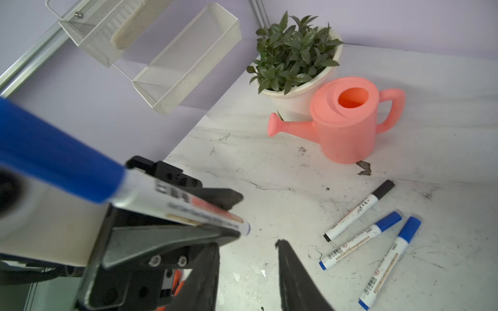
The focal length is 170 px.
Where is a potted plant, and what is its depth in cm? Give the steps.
Pixel: (299, 51)
Opposite edges: (260, 57), (335, 77)
Size in the image = √((335 - 260)² + (77 - 57)²) = 78 px
Real size ≈ 13.6 cm
Depth = focal length · real size / size in the image = 170 · 13.6 / 78 = 29.6 cm
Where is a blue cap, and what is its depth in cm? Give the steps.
Pixel: (412, 225)
Opposite edges: (403, 239), (416, 218)
Size in the image = √((416 - 403)² + (239 - 218)²) = 25 px
Real size ≈ 3.3 cm
Depth = focal length · real size / size in the image = 170 · 3.3 / 25 = 22.4 cm
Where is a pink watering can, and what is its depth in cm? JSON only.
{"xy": [343, 127], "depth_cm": 25.4}
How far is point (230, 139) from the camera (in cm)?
53.3
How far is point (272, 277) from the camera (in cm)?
30.8
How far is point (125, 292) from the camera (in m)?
0.11
